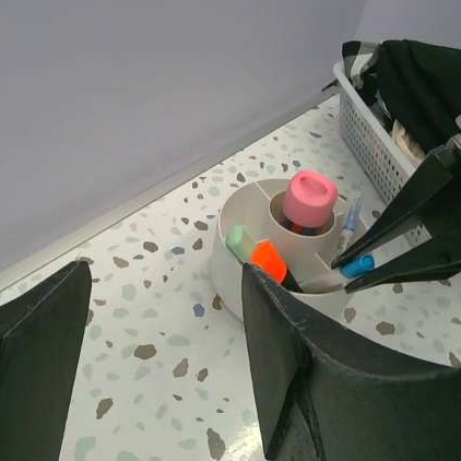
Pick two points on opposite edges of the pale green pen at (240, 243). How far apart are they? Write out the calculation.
Actual size: about 2.7 cm
Endpoints: (230, 231), (250, 256)
Apparent size = sqrt((250 - 230)^2 + (256 - 231)^2) = 32 px
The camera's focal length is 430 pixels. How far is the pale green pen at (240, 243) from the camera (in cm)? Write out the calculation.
Distance = focal length * actual size / apparent size = 430 * 2.7 / 32 = 36.3 cm
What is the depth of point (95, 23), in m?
0.400
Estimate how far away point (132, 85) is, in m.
0.478
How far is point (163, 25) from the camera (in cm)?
46.2
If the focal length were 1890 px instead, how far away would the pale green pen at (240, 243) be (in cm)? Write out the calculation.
Distance = focal length * actual size / apparent size = 1890 * 2.7 / 32 = 159.5 cm
